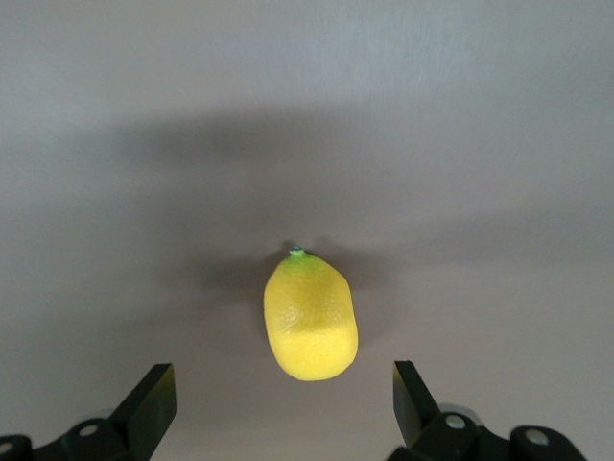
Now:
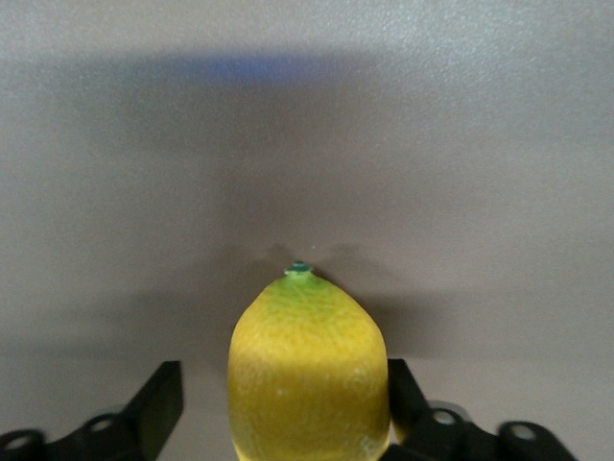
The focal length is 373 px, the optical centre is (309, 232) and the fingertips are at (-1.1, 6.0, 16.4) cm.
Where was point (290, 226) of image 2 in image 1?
[289, 228]
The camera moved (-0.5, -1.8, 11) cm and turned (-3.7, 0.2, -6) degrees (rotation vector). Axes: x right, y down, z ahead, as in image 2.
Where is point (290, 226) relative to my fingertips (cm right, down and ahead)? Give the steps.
Match in image 1: (289, 228)
Lens distortion: small
With the camera's turn undone = (289, 228) rotated by (3.7, -0.2, 6) degrees = (289, 202)
Parallax in y = 202 - 226 = -24 px
Pixels from centre = 202 - 232 = -30 px
Depth = (focal length * move down - pixels from centre * move ahead) / parallax = (373 * (-1.8) - (-30) * 11) / (-24) = (-671.4 - (-330)) / (-24) = -341.4 / (-24) = 14.2 cm
Right of the camera = (x - centre x) * depth / focal length = (290 - 309) * 14.2 / 373 = -0.7 cm
Down from the camera = (y - centre y) * depth / focal length = (226 - 232) * 14.2 / 373 = -0.2 cm
From the fingertips = (right, down, depth) - fingertips = (-0.7, -0.2, 14.2) - (-1.1, 6.0, 16.4) = (0.4, -6.2, -2.2) cm
Would closing now pinch that exact spot? no
